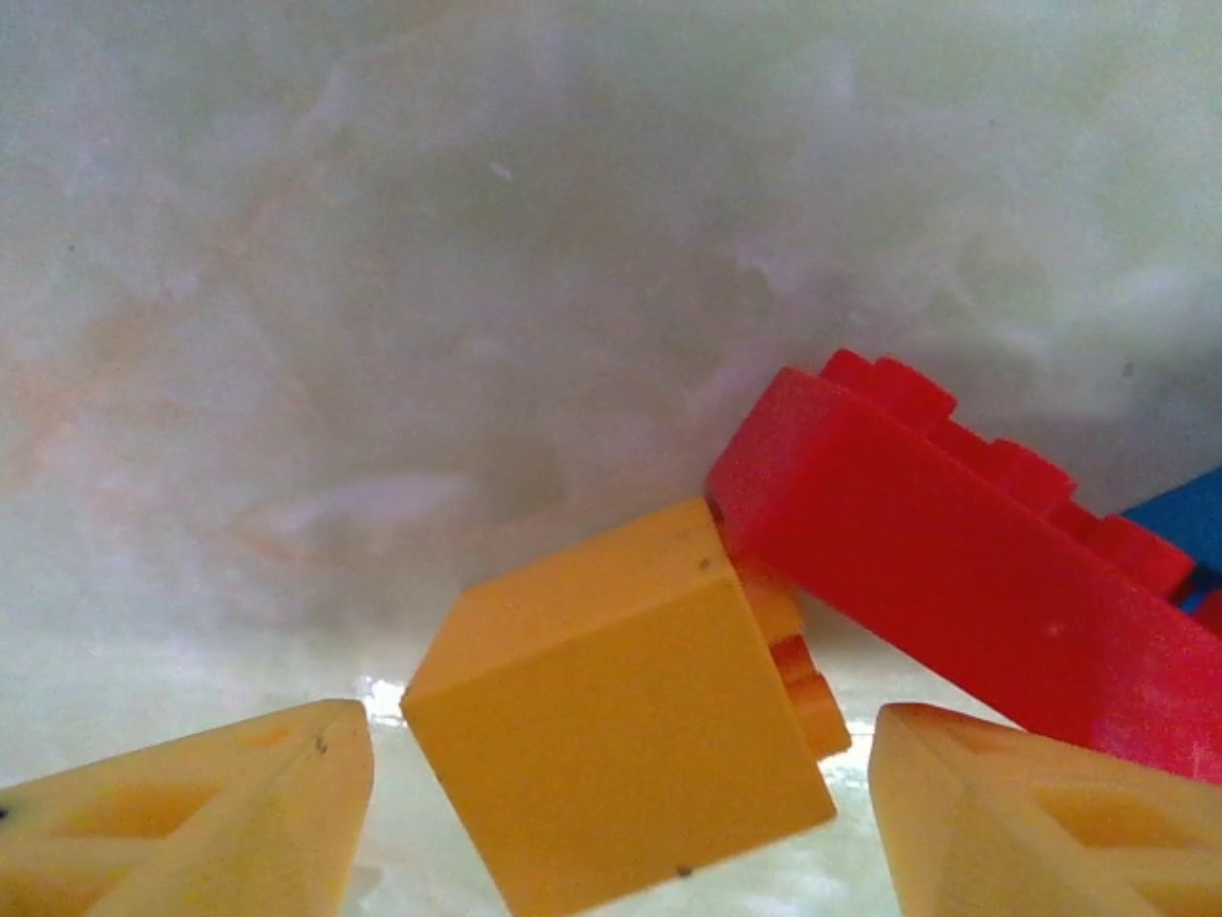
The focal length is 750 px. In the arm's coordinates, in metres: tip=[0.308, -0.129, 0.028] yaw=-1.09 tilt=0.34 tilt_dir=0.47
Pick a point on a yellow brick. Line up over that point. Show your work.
Yellow brick: pixel (600, 715)
Where the gripper would land: (619, 692)
Gap right in the image ≈ -0.002 m
Gap up in the image ≈ 0.005 m, ignoring height (the point only appears below the landing spot because of the viewpoint)
Image right, in the arm's axes = (cos(yaw), sin(yaw)) = (cos(-1.09), sin(-1.09)) = (0.462, -0.887)
Image up, in the arm's axes = (-sin(yaw), cos(yaw)) = (0.887, 0.462)
Move = gap right × image right + gap up × image up = -0.002 × (0.462, -0.887) + 0.005 × (0.887, 0.462) = (0.004, 0.004) m
Target = tip + move = (0.308, -0.129) + (0.004, 0.004) = (0.312, -0.125) m
Distance to move = √(0.004² + 0.004²) = 0.006 m
Lined up before the move (within 0.02 m)? 0.006 < 0.02, so yes
